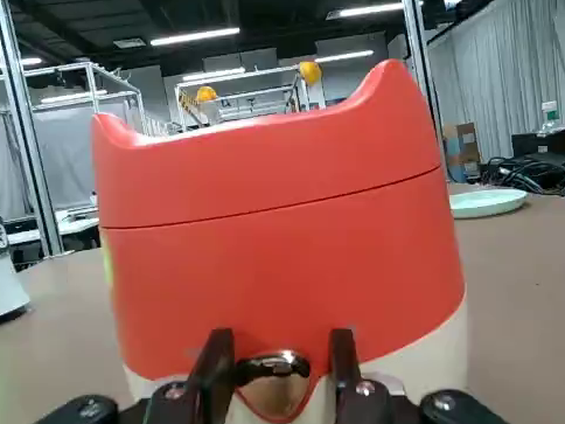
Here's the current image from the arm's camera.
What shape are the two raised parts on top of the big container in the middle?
Pointed, like animal ears
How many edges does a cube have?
A cube has twelve edges.
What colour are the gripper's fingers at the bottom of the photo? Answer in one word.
Black
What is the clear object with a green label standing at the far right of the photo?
A plastic bottle
The silver latch near (270,368) is it farther from camera than pixel (46,383)? Answer in JSON.
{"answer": false}
Which sits further from the lens, pixel (195,307) or pixel (471,280)? Answer in JSON.
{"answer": "pixel (471,280)"}
